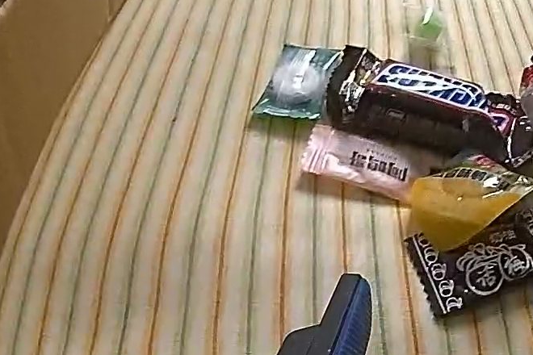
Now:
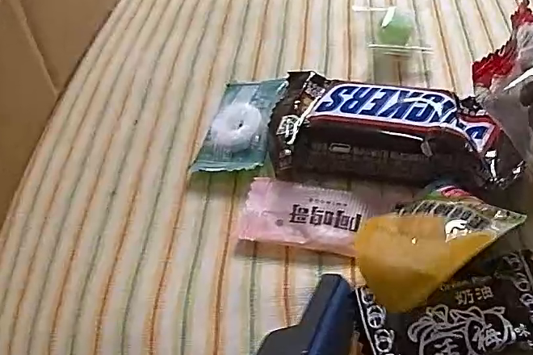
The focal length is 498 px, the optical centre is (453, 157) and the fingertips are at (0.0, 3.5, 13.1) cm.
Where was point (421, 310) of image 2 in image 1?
[465, 248]
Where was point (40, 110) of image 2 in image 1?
[95, 32]
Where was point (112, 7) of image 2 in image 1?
out of view
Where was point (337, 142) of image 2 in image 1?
[393, 108]
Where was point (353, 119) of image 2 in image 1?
[409, 92]
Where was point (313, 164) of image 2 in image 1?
[369, 123]
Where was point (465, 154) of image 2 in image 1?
[493, 135]
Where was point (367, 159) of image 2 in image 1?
[415, 125]
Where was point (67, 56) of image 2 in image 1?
out of view
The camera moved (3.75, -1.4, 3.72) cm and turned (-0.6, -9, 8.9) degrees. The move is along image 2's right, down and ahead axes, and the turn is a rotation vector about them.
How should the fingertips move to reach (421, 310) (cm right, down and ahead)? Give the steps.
Match in image 1: (465, 248)
Lens distortion: small
With the camera's turn undone = (465, 248) rotated by (0.6, 9, -8.9) degrees = (558, 235)
Disparity in x = 558 - 421 = 137 px
Pixels from centre = 558 - 453 = 105 px
Depth = (focal length * move right - pixels from centre * move ahead) / disparity = (498 * 3.75 - 105 * 3.72) / 137 = (1867.5 - 390.6) / 137 = 1476.9 / 137 = 10.8 cm
Right of the camera ~ -0.7 cm
Down from the camera ~ 3.5 cm
From the fingertips = (right, down, depth) - fingertips = (-0.7, 3.5, 10.8) - (0.0, 3.5, 13.1) = (-0.7, 0.0, -2.3) cm
If I closed now, would that point be between the fingertips? yes
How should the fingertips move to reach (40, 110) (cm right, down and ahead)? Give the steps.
Match in image 1: (95, 32)
Lens distortion: too large to triangulate
Depth ~ 14.8 cm
Right of the camera ~ -16.6 cm
Down from the camera ~ -1.9 cm
From the fingertips = (right, down, depth) - fingertips = (-16.6, -1.9, 14.8) - (0.0, 3.5, 13.1) = (-16.6, -5.4, 1.7) cm
If I closed now, would that point be between the fingertips? no
